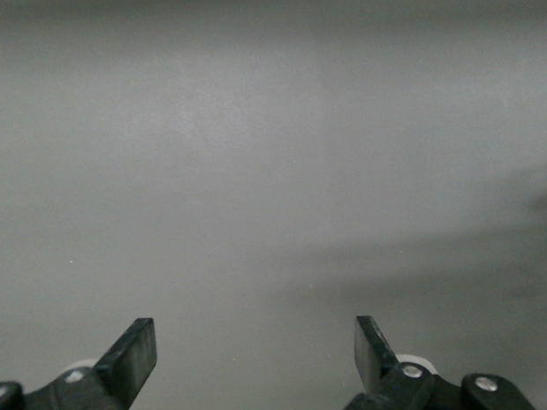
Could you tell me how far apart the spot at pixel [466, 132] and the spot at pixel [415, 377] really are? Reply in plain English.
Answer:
Just about 537 mm.
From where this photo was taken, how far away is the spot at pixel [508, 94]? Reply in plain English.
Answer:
Approximately 530 mm.
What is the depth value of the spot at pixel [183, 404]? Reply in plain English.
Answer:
593 mm, roughly.
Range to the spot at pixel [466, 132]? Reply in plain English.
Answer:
537 mm from the camera.
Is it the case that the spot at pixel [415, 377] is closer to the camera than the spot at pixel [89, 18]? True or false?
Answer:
true
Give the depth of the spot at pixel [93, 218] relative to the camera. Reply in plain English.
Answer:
Somewhere near 562 mm.
